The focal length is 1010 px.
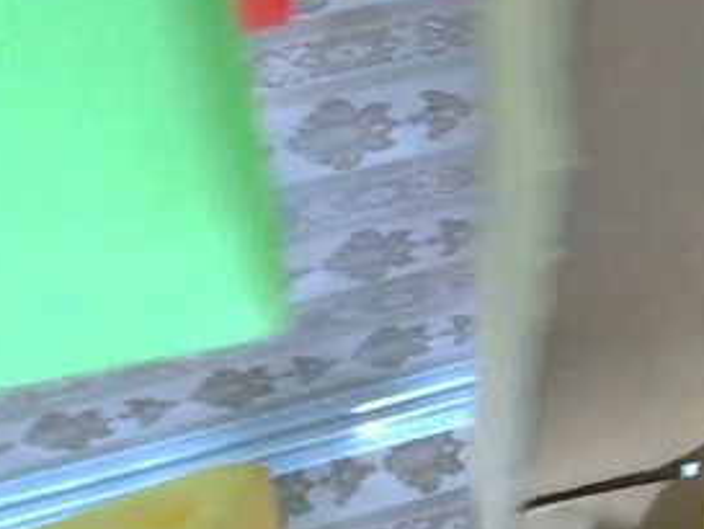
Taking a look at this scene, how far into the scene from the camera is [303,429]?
3.020 ft

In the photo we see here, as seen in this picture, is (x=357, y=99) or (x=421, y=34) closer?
(x=421, y=34)

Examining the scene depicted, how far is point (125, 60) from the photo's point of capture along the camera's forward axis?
10.2 centimetres

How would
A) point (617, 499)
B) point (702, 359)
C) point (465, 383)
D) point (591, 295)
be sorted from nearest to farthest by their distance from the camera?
point (591, 295) < point (702, 359) < point (617, 499) < point (465, 383)

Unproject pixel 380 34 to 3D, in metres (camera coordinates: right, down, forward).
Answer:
(0.016, -0.131, 0.567)

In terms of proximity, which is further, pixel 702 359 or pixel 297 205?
pixel 297 205

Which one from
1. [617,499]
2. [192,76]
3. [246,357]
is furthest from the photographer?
[246,357]

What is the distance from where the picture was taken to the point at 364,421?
0.918 metres

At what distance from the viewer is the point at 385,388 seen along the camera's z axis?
919mm

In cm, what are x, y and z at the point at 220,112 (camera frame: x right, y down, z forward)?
(-1.4, -1.6, 10.6)

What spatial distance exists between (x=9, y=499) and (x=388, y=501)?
31.9cm

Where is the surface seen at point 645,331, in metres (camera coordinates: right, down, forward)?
(0.050, 0.011, 0.169)

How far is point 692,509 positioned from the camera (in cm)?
21.5

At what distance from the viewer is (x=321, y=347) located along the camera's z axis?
848 millimetres

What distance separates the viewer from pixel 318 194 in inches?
26.83

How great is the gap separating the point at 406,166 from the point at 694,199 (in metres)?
0.533

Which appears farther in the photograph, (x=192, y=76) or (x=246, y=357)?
(x=246, y=357)

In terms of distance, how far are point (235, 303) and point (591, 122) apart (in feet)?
0.162

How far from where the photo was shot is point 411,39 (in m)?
0.573

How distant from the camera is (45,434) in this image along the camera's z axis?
0.874 meters

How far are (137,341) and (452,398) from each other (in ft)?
2.648

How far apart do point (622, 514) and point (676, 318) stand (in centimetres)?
6.1
